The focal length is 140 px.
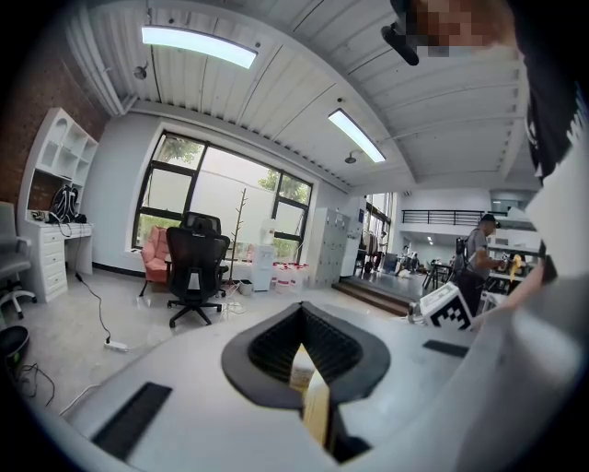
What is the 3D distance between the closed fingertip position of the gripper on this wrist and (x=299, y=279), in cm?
265.2

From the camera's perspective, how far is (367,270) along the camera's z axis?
4.53 meters

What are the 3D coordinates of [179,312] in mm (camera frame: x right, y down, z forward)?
(-1192, 798, 1054)

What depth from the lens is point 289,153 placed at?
2.75 m

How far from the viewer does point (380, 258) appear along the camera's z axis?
5095mm

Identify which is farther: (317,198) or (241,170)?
(317,198)

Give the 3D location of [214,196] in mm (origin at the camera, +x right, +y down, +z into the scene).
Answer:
(-1592, -740, 2421)

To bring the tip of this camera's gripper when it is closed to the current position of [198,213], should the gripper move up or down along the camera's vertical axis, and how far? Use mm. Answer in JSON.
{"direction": "up", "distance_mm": 219}

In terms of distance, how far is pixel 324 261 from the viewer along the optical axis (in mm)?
3073

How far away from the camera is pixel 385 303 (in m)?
2.27

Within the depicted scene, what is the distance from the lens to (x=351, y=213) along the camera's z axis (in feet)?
13.75

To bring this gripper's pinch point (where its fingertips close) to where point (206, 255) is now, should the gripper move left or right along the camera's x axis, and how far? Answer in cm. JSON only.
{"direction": "left", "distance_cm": 77.6}

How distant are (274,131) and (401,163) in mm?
2591

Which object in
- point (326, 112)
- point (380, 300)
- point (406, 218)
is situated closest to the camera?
point (326, 112)

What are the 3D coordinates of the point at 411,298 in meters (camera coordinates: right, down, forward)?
(2.370, 1.309, 2.228)

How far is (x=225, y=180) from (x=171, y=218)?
1.26 metres

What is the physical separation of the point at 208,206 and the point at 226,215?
391 mm

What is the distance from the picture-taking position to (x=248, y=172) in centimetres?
275.6

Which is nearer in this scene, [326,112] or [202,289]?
[202,289]

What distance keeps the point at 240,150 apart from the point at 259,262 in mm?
2266

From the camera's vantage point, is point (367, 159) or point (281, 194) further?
point (281, 194)

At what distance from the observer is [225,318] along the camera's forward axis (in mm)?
1362

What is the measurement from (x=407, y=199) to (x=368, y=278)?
165.11 inches

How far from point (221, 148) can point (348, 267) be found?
163.74 inches

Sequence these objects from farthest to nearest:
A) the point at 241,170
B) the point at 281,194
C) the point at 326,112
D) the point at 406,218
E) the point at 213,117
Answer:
the point at 406,218 > the point at 281,194 > the point at 241,170 > the point at 213,117 > the point at 326,112

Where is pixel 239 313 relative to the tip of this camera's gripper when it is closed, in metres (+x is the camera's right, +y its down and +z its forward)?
(-0.726, 0.943, 1.427)

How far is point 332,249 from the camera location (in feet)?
10.49
